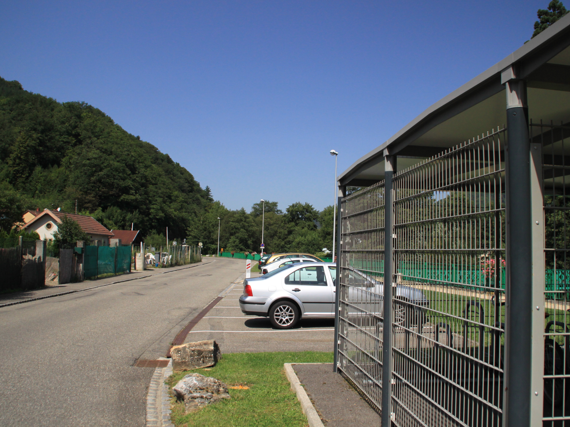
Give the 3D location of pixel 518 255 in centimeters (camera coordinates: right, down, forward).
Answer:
(129, 23, 246)

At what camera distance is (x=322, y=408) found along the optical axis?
190 inches

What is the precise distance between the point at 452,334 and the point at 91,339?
800 cm

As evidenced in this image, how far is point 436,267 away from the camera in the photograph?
11.5 feet

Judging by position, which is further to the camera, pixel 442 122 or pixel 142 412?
pixel 142 412

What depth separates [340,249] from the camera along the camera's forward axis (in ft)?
21.1

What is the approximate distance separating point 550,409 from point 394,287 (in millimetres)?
1796

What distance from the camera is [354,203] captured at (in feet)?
19.6

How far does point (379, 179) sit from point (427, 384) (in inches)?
142

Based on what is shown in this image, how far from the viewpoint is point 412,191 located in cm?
405

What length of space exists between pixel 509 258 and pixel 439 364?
1.30 meters

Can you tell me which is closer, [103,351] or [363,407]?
[363,407]

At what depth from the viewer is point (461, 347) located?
3.11 m

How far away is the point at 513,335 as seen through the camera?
2.45 metres

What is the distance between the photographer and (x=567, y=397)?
4109 mm

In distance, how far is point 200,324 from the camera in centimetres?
1124

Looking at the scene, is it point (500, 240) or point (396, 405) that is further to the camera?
point (396, 405)

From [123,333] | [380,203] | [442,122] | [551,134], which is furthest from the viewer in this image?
[123,333]

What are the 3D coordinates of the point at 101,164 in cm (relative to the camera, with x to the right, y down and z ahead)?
(-3163, -852, 7684)

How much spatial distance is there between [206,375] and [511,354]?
4.67 m

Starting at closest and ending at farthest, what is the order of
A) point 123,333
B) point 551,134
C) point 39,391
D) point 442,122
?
1. point 551,134
2. point 442,122
3. point 39,391
4. point 123,333

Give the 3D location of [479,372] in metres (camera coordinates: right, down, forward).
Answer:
(1.25, 1.03, 2.87)

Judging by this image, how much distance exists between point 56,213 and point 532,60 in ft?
142
